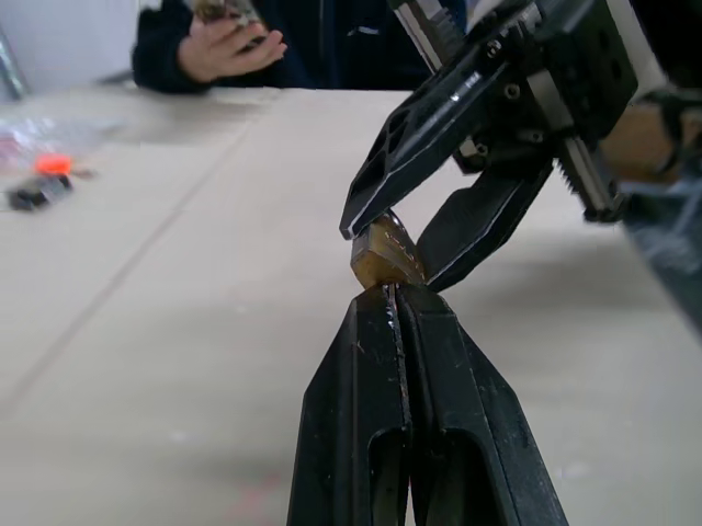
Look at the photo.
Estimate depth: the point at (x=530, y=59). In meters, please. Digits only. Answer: 0.12
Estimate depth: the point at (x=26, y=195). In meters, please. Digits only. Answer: 0.39
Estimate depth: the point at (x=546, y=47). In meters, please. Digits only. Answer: 0.11
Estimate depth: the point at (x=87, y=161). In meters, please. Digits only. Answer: 0.48
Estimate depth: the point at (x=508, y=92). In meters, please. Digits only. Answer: 0.13
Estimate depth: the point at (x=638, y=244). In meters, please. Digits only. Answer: 0.33
